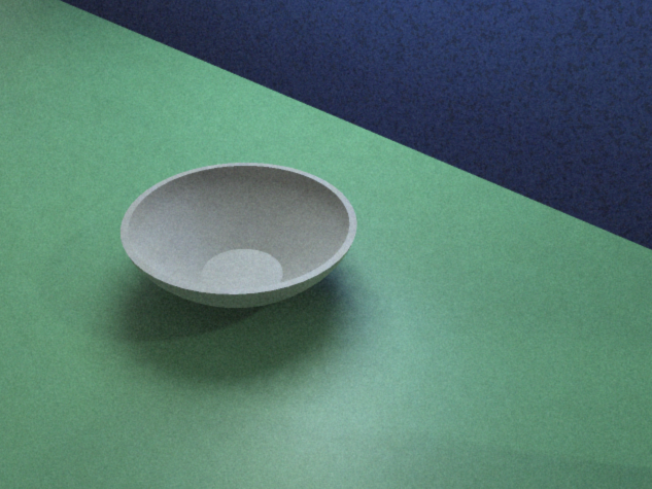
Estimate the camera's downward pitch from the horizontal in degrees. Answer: 36°
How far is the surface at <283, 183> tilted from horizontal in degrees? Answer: 59°
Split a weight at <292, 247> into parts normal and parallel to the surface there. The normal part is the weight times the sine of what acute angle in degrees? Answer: 53°
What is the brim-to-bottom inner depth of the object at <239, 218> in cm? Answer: 4.1 cm
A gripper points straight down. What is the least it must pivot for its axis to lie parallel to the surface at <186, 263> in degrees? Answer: 54°
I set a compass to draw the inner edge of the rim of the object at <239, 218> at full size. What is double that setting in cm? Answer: 12.9 cm
